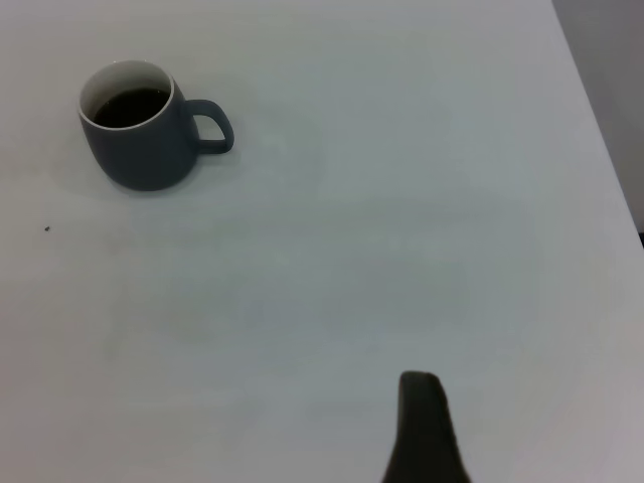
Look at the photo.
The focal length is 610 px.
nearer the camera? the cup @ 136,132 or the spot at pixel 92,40 The cup @ 136,132 is closer to the camera.
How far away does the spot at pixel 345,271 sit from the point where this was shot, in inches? 21.0 inches.
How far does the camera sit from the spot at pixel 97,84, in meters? Roughly 0.555 meters.
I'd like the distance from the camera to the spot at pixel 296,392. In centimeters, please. It's 48.1 centimeters away.
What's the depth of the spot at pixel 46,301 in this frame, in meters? Roughly 0.520 meters.
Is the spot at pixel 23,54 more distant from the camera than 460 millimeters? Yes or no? Yes
